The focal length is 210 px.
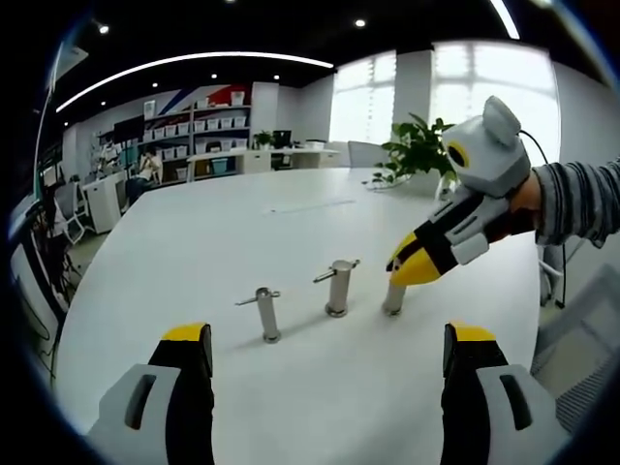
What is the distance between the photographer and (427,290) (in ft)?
0.869

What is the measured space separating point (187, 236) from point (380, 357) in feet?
1.313

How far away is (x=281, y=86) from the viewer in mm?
4368

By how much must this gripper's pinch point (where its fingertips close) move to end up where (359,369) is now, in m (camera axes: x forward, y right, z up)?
(0.044, 0.031, -0.063)

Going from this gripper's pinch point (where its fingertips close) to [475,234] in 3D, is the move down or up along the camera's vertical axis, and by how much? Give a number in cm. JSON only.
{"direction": "up", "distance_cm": 6.1}

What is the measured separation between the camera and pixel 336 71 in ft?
11.420

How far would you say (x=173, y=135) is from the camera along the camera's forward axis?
3393 mm

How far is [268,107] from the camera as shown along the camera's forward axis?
440.4 cm

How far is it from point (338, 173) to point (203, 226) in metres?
0.824

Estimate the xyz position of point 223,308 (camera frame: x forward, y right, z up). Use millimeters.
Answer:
(212, -118, -84)

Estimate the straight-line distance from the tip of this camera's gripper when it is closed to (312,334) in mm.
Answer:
91

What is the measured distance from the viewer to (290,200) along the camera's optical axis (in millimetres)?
590

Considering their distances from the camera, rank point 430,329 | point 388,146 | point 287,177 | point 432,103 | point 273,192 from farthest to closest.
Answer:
point 432,103 → point 287,177 → point 388,146 → point 273,192 → point 430,329

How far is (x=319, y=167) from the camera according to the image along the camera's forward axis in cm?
318.1

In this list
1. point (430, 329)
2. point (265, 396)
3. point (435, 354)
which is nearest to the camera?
point (265, 396)

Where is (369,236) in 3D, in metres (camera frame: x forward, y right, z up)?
(0.406, 0.094, 0.002)

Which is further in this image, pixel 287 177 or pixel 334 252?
pixel 287 177

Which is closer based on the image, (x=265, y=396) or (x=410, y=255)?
(x=265, y=396)

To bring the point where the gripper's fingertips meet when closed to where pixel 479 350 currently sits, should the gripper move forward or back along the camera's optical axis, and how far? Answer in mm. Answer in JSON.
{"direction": "back", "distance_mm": 54}

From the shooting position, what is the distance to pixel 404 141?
810 mm

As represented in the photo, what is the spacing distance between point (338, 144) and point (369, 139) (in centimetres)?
82.7

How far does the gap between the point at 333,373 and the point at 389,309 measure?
4.11 inches

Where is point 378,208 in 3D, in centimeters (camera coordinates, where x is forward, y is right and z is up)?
(57.9, 16.2, 8.4)

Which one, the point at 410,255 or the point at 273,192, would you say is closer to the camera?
the point at 410,255

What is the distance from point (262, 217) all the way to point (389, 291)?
0.343 m

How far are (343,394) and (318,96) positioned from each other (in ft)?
17.773

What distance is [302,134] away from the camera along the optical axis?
197.26 inches
